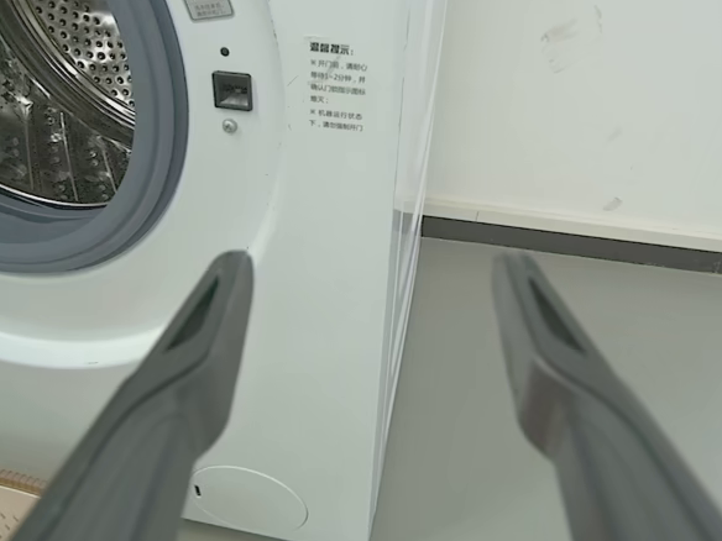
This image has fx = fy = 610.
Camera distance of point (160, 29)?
33.3 centimetres
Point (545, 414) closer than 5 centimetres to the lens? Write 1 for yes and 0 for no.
0
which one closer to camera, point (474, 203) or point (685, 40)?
point (685, 40)
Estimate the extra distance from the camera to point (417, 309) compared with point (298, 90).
61.1 centimetres
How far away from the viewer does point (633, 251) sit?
101.4 centimetres
